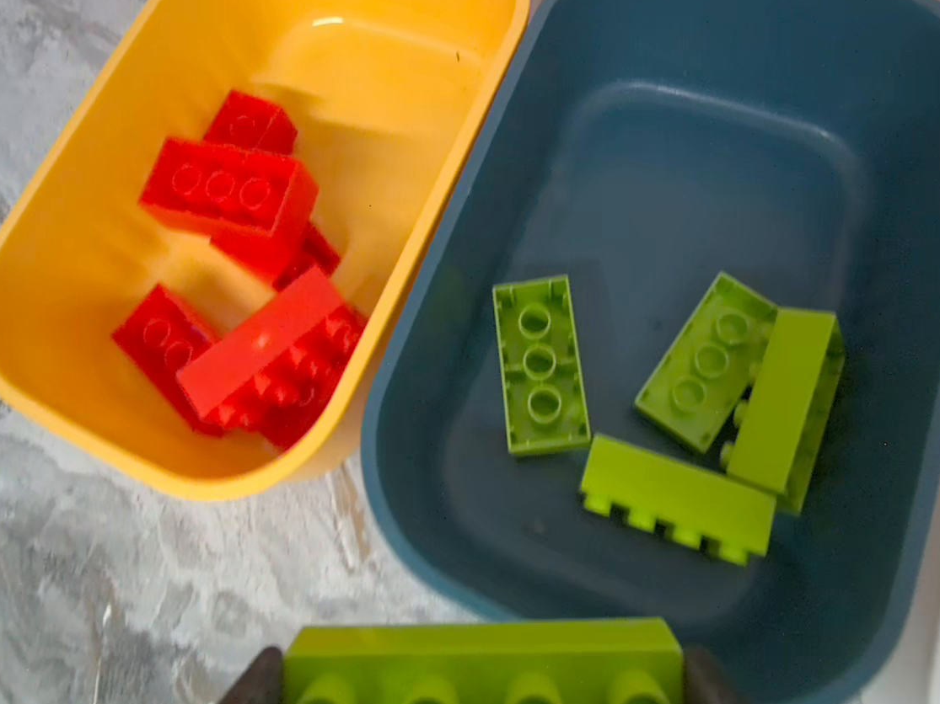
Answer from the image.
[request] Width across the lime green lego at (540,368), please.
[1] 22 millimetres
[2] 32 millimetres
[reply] 2
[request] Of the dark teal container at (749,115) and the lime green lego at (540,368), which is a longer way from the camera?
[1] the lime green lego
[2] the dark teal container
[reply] 2
